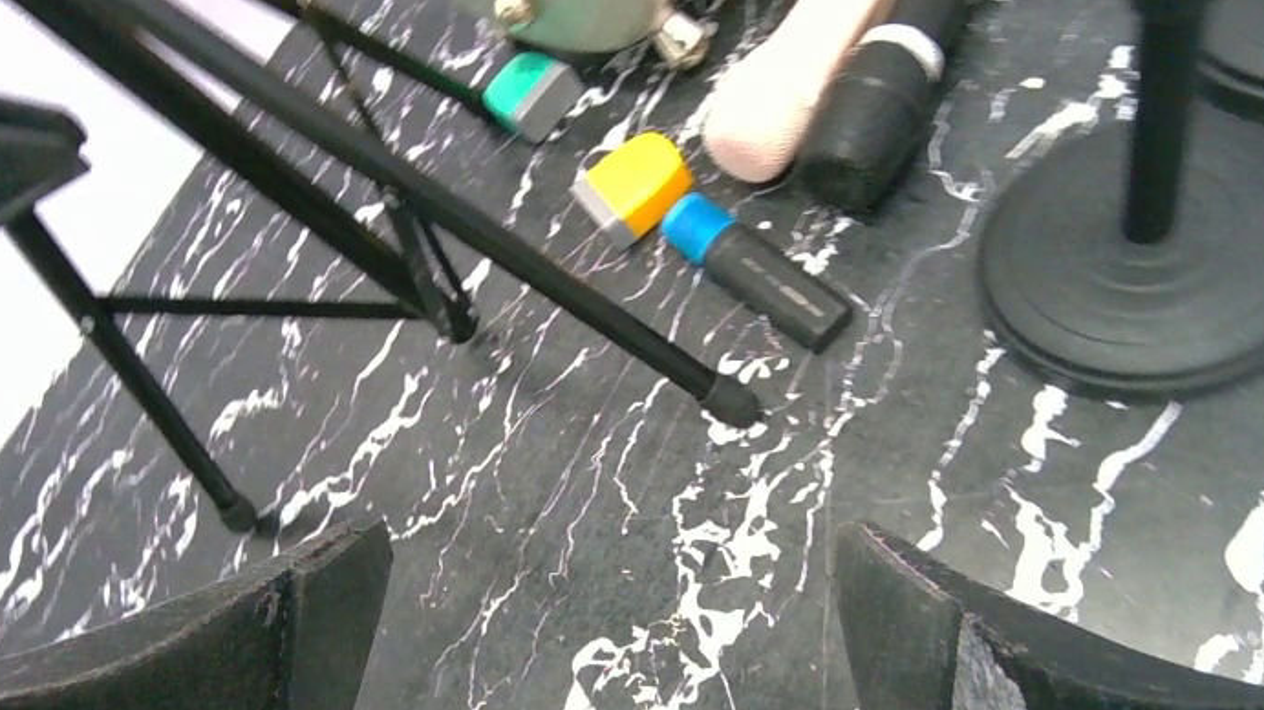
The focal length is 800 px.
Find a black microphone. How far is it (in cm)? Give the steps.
Location: (877, 108)
Edge pixels: (838, 73), (932, 114)
Size in the image = √((932 - 838)² + (114 - 73)²) = 103 px
Actual size ≈ 4.2 cm
Depth = focal length · actual size / size in the image = 800 · 4.2 / 103 = 32.6 cm
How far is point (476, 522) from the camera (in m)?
0.375
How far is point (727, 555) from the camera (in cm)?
31.2
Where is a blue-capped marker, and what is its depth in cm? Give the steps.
Location: (752, 269)
Edge pixels: (735, 298), (772, 248)
Size in the image = √((772 - 735)² + (298 - 248)²) = 62 px
Actual size ≈ 2.7 cm
Depth = focal length · actual size / size in the image = 800 · 2.7 / 62 = 34.8 cm
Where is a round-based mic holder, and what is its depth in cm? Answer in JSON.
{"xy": [1162, 282], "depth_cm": 26.1}
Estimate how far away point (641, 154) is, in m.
0.391
